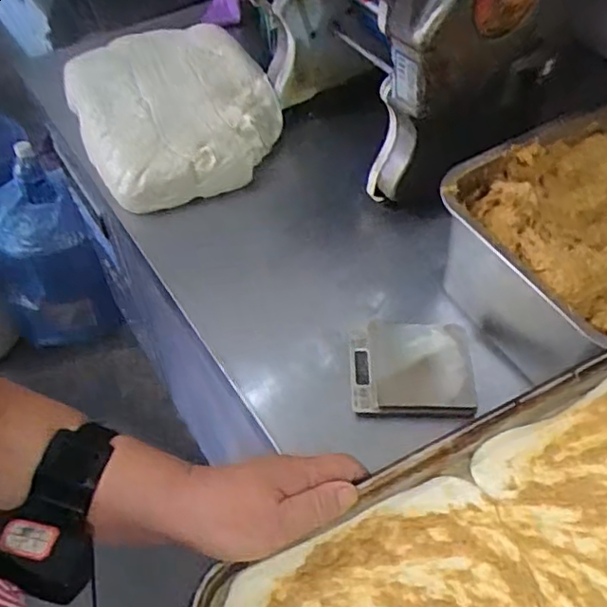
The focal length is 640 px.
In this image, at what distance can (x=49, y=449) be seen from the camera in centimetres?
37.4

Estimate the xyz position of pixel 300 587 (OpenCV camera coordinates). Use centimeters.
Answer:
(-0.2, 17.0, 38.0)

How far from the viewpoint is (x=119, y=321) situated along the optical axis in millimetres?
1396

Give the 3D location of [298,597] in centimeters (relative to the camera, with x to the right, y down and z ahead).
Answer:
(-0.3, 17.4, 37.7)

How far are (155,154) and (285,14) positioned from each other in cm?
23.2

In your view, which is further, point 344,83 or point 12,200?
point 12,200

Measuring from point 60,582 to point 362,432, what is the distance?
36.7 cm

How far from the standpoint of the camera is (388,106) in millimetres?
691

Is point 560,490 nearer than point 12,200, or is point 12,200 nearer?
point 560,490

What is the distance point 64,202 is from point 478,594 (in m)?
1.130

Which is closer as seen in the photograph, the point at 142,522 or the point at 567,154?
the point at 142,522

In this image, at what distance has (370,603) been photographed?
0.374m

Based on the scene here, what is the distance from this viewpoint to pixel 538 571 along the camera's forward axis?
0.383 meters

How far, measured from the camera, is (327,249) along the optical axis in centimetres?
83.4

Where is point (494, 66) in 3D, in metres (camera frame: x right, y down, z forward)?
(0.205, -0.254, 0.680)

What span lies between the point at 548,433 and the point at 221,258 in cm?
51.5

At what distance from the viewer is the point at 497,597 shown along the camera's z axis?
0.374 metres

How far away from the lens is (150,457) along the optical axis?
0.388 meters

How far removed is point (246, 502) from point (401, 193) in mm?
507

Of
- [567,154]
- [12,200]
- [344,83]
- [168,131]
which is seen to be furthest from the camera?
[12,200]

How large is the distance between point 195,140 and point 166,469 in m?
0.503

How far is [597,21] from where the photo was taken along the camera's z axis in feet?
2.830

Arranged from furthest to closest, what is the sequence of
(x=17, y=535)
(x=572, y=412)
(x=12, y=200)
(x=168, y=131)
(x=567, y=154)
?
(x=12, y=200) > (x=168, y=131) > (x=567, y=154) > (x=572, y=412) > (x=17, y=535)
